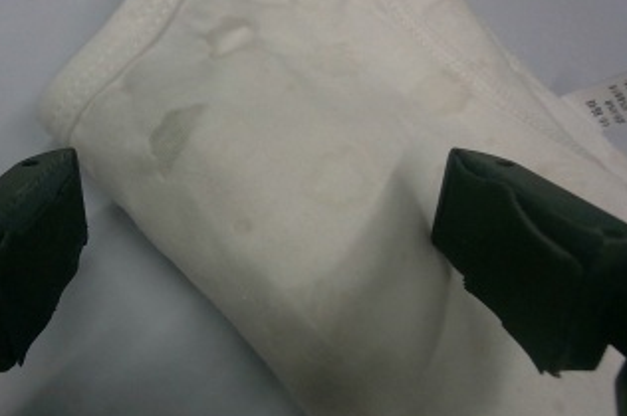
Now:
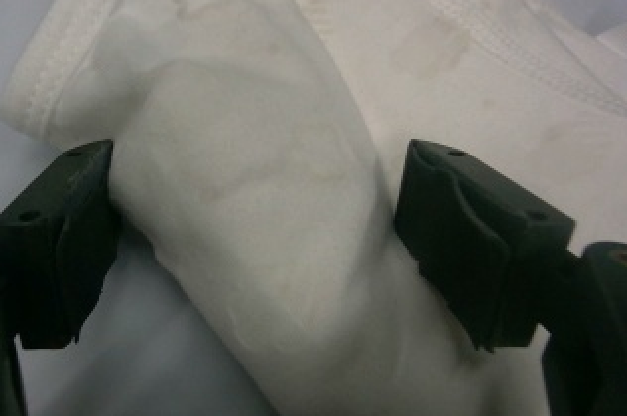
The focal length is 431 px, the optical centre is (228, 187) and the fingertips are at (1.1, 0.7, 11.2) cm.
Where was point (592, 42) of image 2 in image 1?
[559, 102]
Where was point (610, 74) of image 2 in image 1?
[575, 129]
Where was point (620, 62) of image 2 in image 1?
[580, 120]
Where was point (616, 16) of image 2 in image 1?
[574, 83]
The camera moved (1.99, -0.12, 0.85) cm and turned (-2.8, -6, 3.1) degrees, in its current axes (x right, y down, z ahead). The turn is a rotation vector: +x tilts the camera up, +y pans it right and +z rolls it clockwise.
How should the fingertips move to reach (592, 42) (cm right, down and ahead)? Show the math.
Same point in image 1: (559, 102)
Lens distortion: small
Corrected for the turn = (559, 102) rotated by (2.8, 6, -3.1) degrees = (636, 50)
Shift in x = 636 − 592 = 44 px
Pixels from centre = 636 − 228 = 408 px
Depth = (focal length × move right − pixels from centre × move ahead) ÷ shift = (431 × 1.99 − 408 × 0.85) ÷ 44 = (857.69 − 346.8) ÷ 44 = 510.89 ÷ 44 = 11.6 cm
Right of the camera = (x − centre x) × depth ÷ focal length = (592 − 228) × 11.6 ÷ 431 = 9.8 cm
Down from the camera = (y − centre y) × depth ÷ focal length = (42 − 187) × 11.6 ÷ 431 = -3.9 cm
Offset = (right, down, depth) − fingertips = (9.8, -3.9, 11.6) − (1.1, 0.7, 11.2) = (8.7, -4.6, 0.4) cm
Would closing now pinch that exact spot? no
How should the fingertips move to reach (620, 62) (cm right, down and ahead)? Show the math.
Same point in image 1: (580, 120)
Lens distortion: small
Corrected for the turn = (580, 120) rotated by (2.8, 6, -3.1) degrees = (662, 68)
Shift in x = 662 − 620 = 42 px
Pixels from centre = 662 − 228 = 434 px
Depth = (focal length × move right − pixels from centre × move ahead) ÷ shift = (431 × 1.99 − 434 × 0.85) ÷ 42 = (857.69 − 368.9) ÷ 42 = 488.79 ÷ 42 = 11.6 cm
Right of the camera ≈ 10.7 cm
Down from the camera ≈ -3.4 cm
Offset = (right, down, depth) − fingertips = (10.7, -3.4, 11.6) − (1.1, 0.7, 11.2) = (9.6, -4.1, 0.4) cm
Would closing now pinch that exact spot? no
